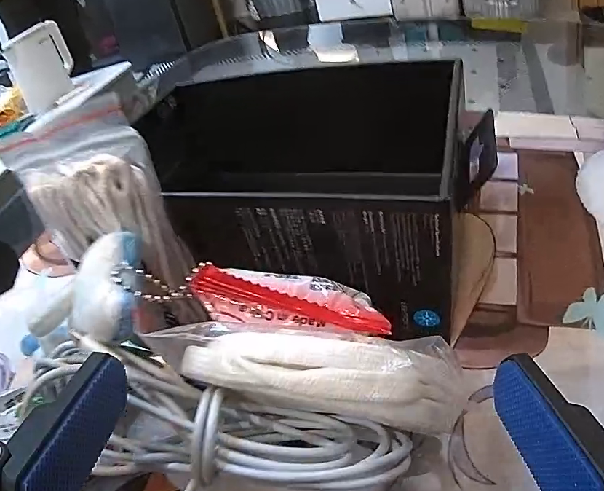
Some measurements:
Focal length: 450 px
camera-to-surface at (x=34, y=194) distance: 154 millimetres
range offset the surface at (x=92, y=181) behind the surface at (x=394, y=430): 27 millimetres
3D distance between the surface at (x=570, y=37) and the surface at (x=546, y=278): 427 millimetres
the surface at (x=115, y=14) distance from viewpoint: 2168 millimetres
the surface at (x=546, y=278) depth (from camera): 182 millimetres
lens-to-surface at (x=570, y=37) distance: 433 millimetres
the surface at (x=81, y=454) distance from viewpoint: 79 millimetres
